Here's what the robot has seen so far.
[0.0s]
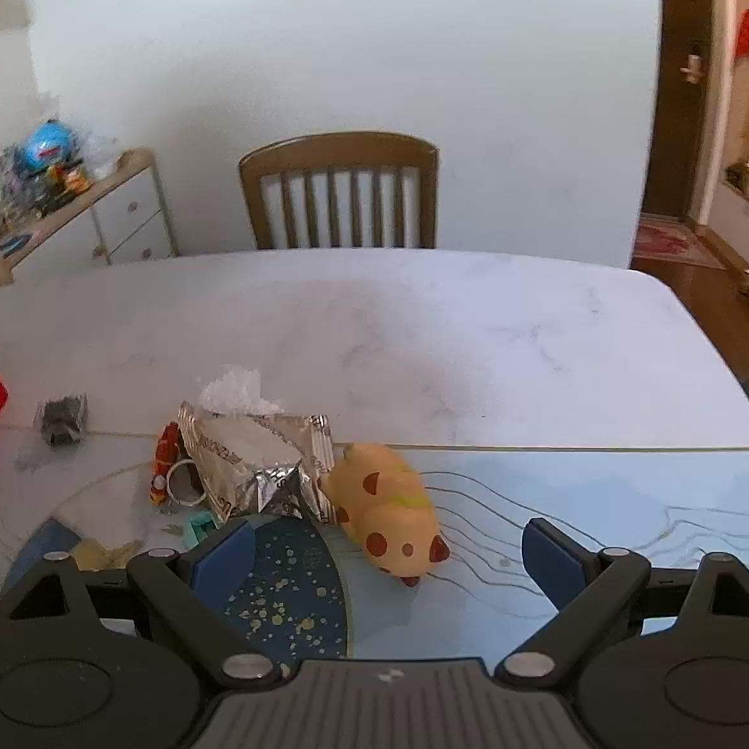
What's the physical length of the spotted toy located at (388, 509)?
7.0 cm
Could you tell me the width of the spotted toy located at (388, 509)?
4.5 cm
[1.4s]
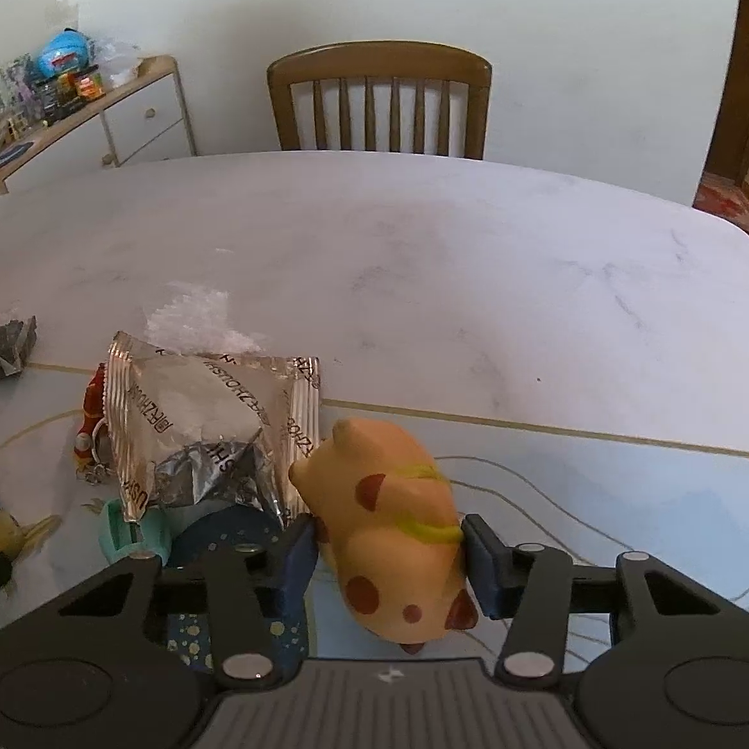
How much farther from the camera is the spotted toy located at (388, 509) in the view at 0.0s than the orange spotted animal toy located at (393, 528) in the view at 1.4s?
10.0 cm
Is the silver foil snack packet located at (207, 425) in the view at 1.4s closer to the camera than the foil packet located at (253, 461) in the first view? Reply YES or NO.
YES
